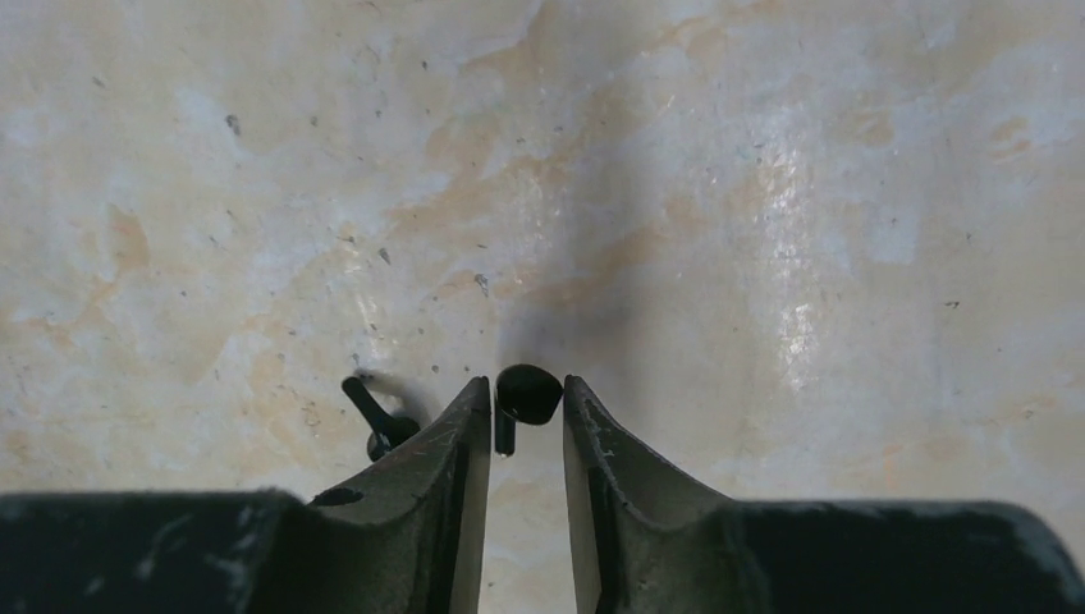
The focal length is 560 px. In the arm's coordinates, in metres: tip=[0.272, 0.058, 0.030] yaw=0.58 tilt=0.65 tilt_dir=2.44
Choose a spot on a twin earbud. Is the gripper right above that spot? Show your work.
Twin earbud: pixel (375, 424)
Spot straight below the gripper: (532, 380)
Gap right in the image ~ -0.048 m
Gap up in the image ~ -0.018 m
Image right, in the arm's axes = (cos(yaw), sin(yaw)) = (cos(0.58), sin(0.58)) = (0.836, 0.548)
Image up, in the arm's axes = (-sin(yaw), cos(yaw)) = (-0.548, 0.836)
Move = gap right * image right + gap up * image up = -0.048 * (0.836, 0.548) + (-0.018) * (-0.548, 0.836) = (-0.030, -0.041) m
New position = tip + move = (0.272, 0.058) + (-0.030, -0.041) = (0.242, 0.017) m
Length of the move = sqrt((-0.030)**2 + (-0.041)**2) = 0.051 m
Lined up (within 0.02 m)? 0.051 >= 0.02, so no
